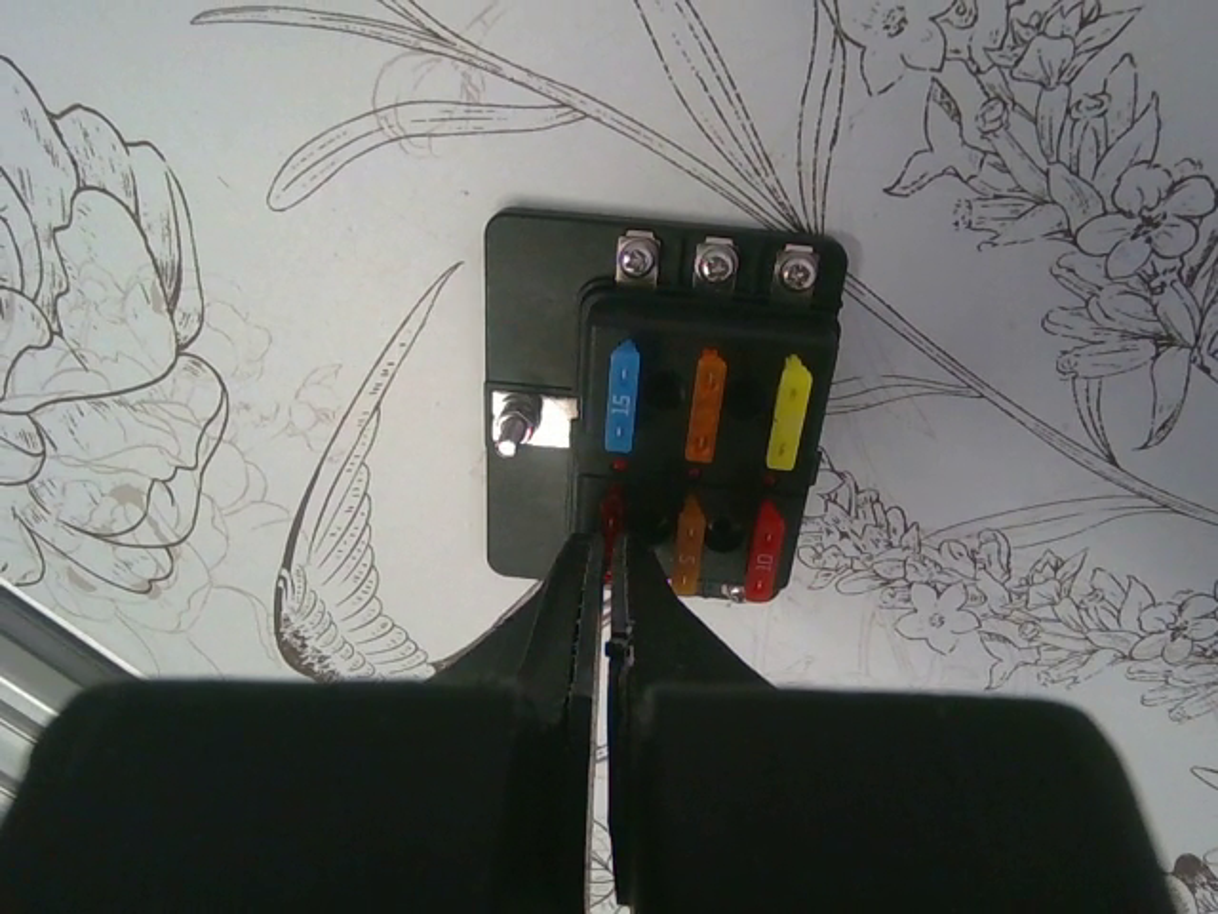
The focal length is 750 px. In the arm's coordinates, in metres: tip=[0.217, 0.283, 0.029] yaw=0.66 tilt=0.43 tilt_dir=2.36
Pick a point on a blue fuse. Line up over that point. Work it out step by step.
Blue fuse: at (623, 362)
Where the gripper would land: (591, 521)
Offset right in the image ~ 0.007 m
Offset up in the image ~ 0.038 m
Image right, in the arm's axes = (cos(yaw), sin(yaw)) = (cos(0.66), sin(0.66)) = (0.790, 0.613)
Image up, in the arm's axes = (-sin(yaw), cos(yaw)) = (-0.613, 0.790)
Move = offset right * image right + offset up * image up = 0.007 * (0.790, 0.613) + 0.038 * (-0.613, 0.790) = (-0.018, 0.034) m
Target = tip + move = (0.217, 0.283) + (-0.018, 0.034) = (0.199, 0.317) m
Distance to move = sqrt((-0.018)**2 + 0.034**2) = 0.038 m
Already lined up (within 0.02 m)? 0.038 >= 0.02, so no
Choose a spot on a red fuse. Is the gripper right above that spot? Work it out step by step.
Red fuse: at (771, 528)
Where the gripper would land: (591, 521)
Offset right in the image ~ 0.037 m
Offset up in the image ~ 0.002 m
Image right, in the arm's axes = (cos(yaw), sin(yaw)) = (cos(0.66), sin(0.66)) = (0.790, 0.613)
Image up, in the arm's axes = (-sin(yaw), cos(yaw)) = (-0.613, 0.790)
Move = offset right * image right + offset up * image up = 0.037 * (0.790, 0.613) + 0.002 * (-0.613, 0.790) = (0.028, 0.024) m
Target = tip + move = (0.217, 0.283) + (0.028, 0.024) = (0.245, 0.307) m
Distance to move = sqrt(0.028**2 + 0.024**2) = 0.037 m
Lined up (within 0.02 m)? 0.037 >= 0.02, so no
